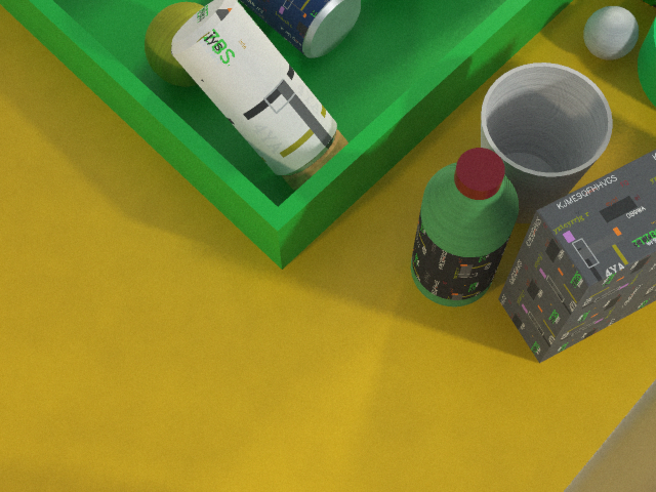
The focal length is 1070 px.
> Could you estimate how far the point at column 476, row 481 is from the camera? Use a full sentence.
The camera's distance to the point at column 476, row 481 comes out to 75.4cm.
> The ball at pixel column 611, row 33 vs the bottle at pixel column 463, row 229: is the first one farther from the camera?
yes
> Which is more close to camera, the point at column 120, row 43 or the jar at pixel column 257, row 90? Use a full sentence.
Measured from the camera, the closer of the point at column 120, row 43 and the jar at pixel column 257, row 90 is the jar at pixel column 257, row 90.
> what is distance of the cup at pixel column 544, row 130 to the camera
Use a full sentence.
From the lens, the cup at pixel column 544, row 130 is about 81.7cm away.
> At what distance from the camera does the point at column 419, row 96 appear? Use a full sentence.
Relative to the camera, the point at column 419, row 96 sits at a depth of 78.7cm.
> What's the depth to the point at column 290, row 49? Use a full sentence.
The distance between the lens and the point at column 290, row 49 is 88.7cm.
> How far apart, point to point, are the ball at pixel column 611, row 33 and the bottle at pixel column 463, row 229? Use a full sentence.
A string stretched from the ball at pixel column 611, row 33 to the bottle at pixel column 463, row 229 would measure 26.4cm.
> Depth to the point at column 536, row 156, please. Use a full sentence.
The point at column 536, row 156 sits 84.7cm from the camera.
